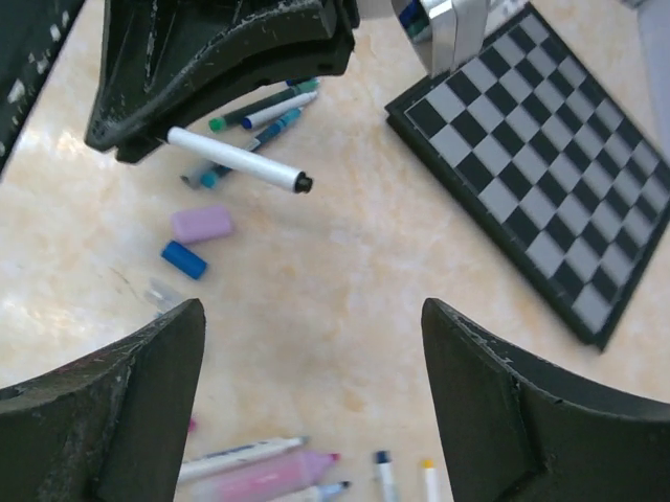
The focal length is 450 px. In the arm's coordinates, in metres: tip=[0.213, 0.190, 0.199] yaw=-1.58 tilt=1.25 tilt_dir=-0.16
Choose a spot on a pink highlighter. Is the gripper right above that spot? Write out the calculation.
Pink highlighter: at (289, 473)
Where the gripper would land: (209, 369)
Offset right in the picture ≈ 0.055 m
Offset up in the picture ≈ -0.067 m
Picture right, in the arm's axes = (cos(yaw), sin(yaw)) = (cos(-1.58), sin(-1.58)) = (-0.009, -1.000)
Picture up, in the arm's axes = (-sin(yaw), cos(yaw)) = (1.000, -0.009)
Move = offset right × picture right + offset up × picture up = 0.055 × (-0.009, -1.000) + (-0.067) × (1.000, -0.009) = (-0.067, -0.054) m
Target = tip + move = (0.213, 0.190) + (-0.067, -0.054) = (0.146, 0.136) m
Length of the move = √((-0.067)² + (-0.054)²) = 0.086 m
Lined up (within 0.02 m)? 0.086 ≥ 0.02, so no
